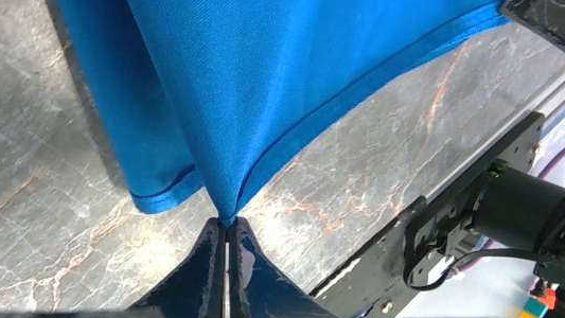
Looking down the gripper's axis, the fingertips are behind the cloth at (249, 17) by 7cm.
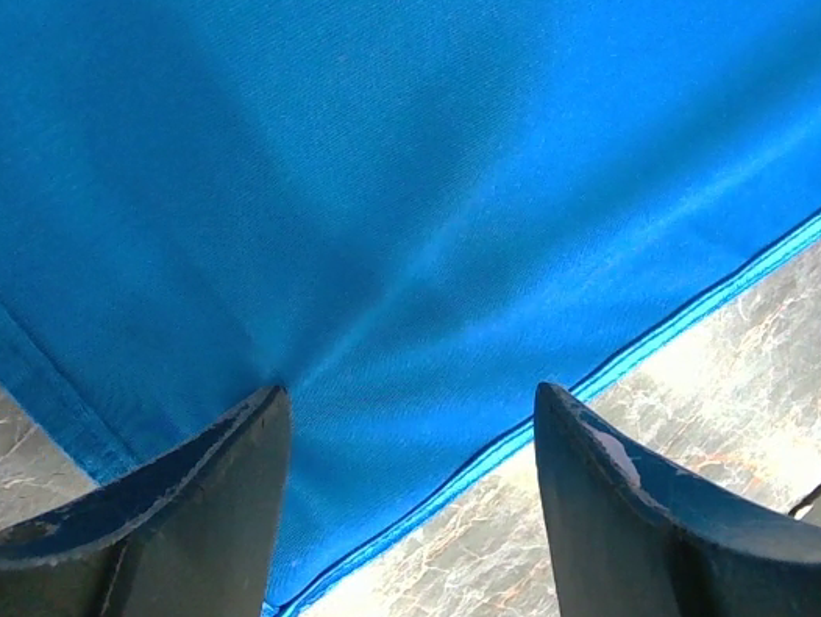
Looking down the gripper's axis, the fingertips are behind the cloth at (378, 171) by 3cm.
